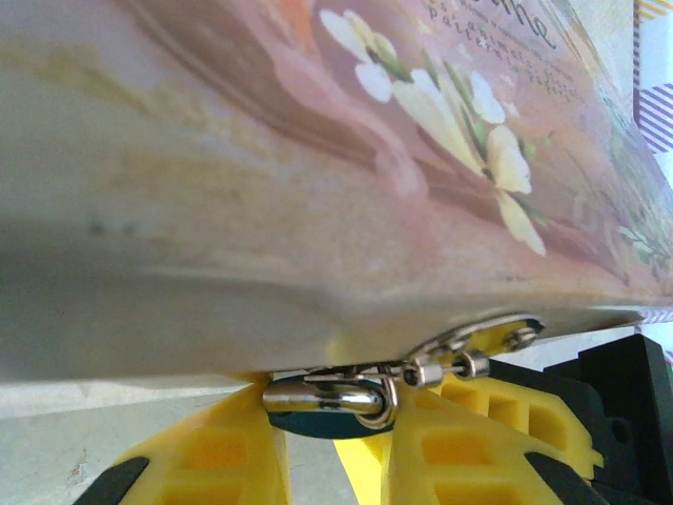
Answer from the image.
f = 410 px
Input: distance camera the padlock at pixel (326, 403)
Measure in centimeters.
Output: Depth: 7.7 cm.
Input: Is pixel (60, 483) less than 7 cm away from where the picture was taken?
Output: no
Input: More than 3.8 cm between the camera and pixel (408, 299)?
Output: yes
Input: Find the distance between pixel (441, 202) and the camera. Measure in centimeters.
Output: Roughly 6.4 cm from the viewpoint.
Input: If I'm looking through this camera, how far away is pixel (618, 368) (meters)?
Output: Roughly 0.131 m.
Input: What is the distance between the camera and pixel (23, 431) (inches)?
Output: That's 5.4 in.
